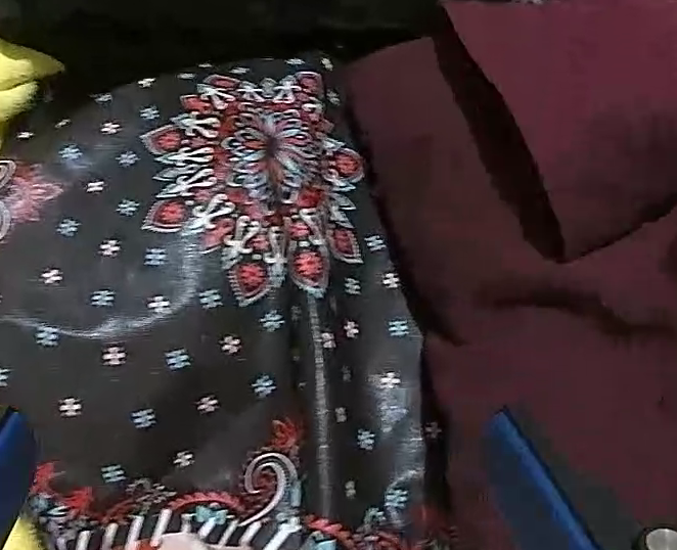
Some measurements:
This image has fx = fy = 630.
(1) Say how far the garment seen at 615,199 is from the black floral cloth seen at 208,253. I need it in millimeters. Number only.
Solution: 136
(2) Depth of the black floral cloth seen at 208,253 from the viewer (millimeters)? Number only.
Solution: 204
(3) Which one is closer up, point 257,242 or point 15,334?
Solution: point 15,334
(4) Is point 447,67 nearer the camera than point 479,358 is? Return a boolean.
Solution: False
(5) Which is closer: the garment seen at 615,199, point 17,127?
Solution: garment seen at 615,199
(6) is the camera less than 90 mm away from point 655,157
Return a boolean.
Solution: False
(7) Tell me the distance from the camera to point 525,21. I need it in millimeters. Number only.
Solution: 222
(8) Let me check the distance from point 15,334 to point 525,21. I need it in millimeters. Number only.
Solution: 215
